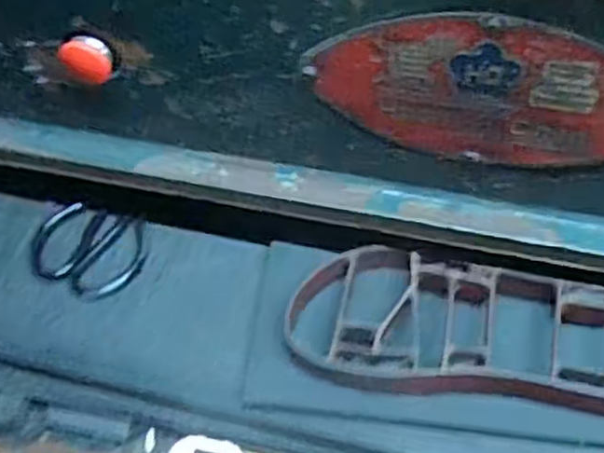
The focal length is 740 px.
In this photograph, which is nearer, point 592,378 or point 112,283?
point 592,378

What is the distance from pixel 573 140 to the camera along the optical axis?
0.496 m

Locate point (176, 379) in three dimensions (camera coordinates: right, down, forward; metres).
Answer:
(-0.103, 0.126, 0.605)

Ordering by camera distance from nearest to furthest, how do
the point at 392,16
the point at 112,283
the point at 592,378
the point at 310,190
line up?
the point at 392,16
the point at 592,378
the point at 310,190
the point at 112,283

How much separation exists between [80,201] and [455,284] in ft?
1.137

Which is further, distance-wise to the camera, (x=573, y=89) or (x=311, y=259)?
(x=311, y=259)

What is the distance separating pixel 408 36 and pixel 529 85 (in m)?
0.083

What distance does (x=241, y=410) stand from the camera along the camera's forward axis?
576 millimetres

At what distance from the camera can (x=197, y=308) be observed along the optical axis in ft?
2.058

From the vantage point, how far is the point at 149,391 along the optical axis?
0.611 m

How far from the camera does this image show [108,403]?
0.620 m

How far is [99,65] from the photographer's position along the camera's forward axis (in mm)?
542

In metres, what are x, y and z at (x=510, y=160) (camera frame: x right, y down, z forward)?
(0.152, -0.048, 0.534)

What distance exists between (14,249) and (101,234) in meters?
0.078

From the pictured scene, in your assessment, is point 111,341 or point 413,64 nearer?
point 413,64

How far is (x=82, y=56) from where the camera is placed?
536 millimetres

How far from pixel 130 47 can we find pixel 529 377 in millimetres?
379

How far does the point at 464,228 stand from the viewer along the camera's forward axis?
56.9cm

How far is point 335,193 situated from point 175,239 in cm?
16.5

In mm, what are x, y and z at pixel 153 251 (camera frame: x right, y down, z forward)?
(-133, 22, 662)

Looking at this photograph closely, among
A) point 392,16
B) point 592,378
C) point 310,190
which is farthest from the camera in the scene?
point 310,190

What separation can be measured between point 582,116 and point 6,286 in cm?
49.2

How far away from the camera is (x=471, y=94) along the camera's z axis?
1.590ft
